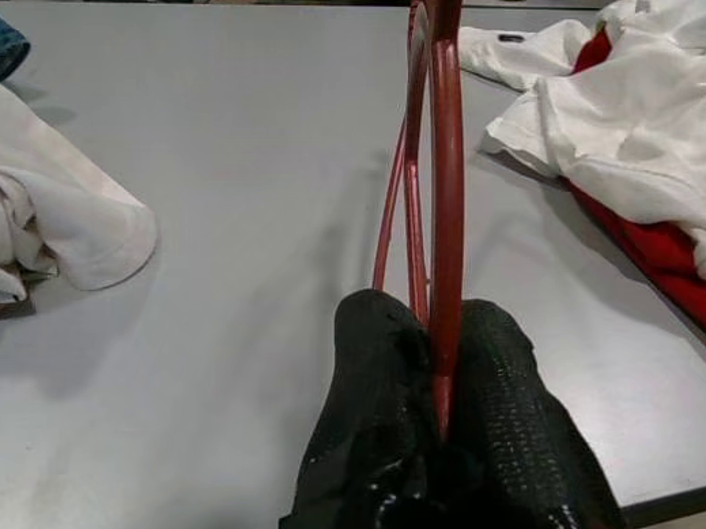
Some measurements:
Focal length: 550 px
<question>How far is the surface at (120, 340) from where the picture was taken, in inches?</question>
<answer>8.1 inches from the camera.</answer>
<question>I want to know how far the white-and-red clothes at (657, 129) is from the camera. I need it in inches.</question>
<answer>Around 11.3 inches.</answer>
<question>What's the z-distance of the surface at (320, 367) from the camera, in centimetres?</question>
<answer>That's 19.8 centimetres.</answer>
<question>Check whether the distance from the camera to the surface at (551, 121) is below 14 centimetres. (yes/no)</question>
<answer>no</answer>
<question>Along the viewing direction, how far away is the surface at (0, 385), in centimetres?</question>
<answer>About 18.7 centimetres.</answer>
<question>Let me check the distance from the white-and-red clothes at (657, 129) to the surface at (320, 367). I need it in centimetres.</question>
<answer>I get 22.3 centimetres.</answer>
